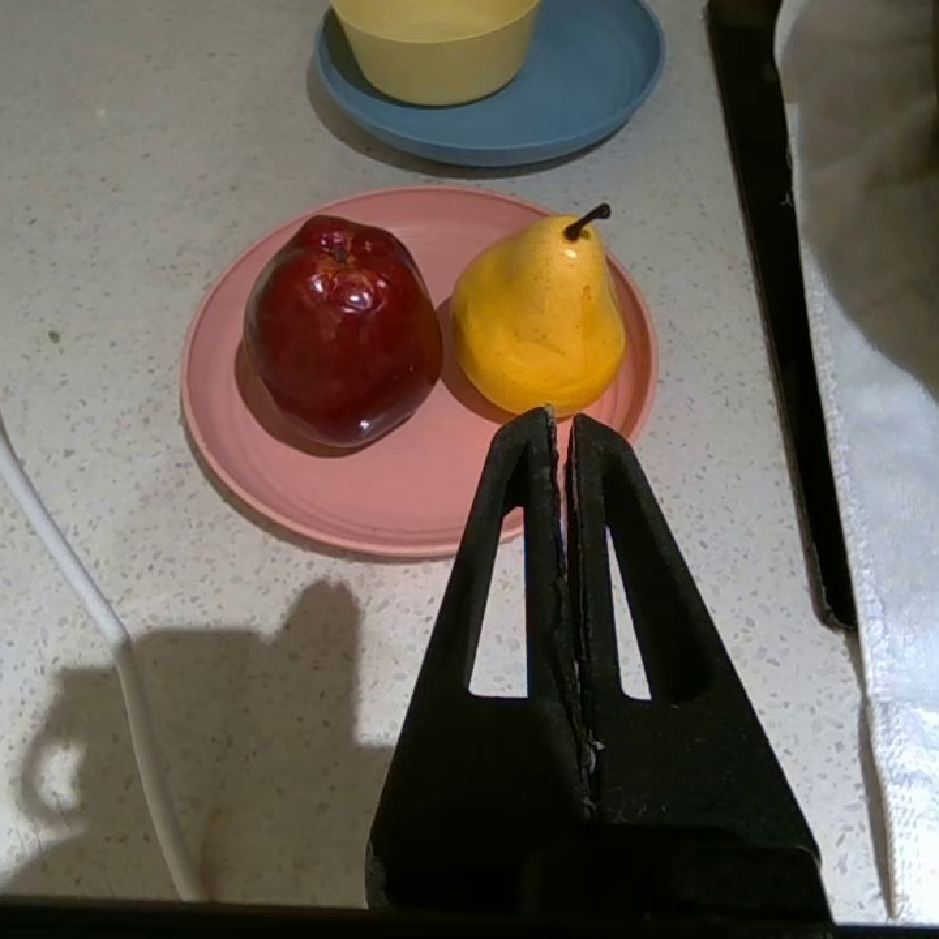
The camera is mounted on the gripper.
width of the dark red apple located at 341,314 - 7.2 centimeters.
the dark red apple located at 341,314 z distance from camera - 27.8 centimeters.
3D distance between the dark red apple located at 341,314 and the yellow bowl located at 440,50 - 22.8 centimeters.
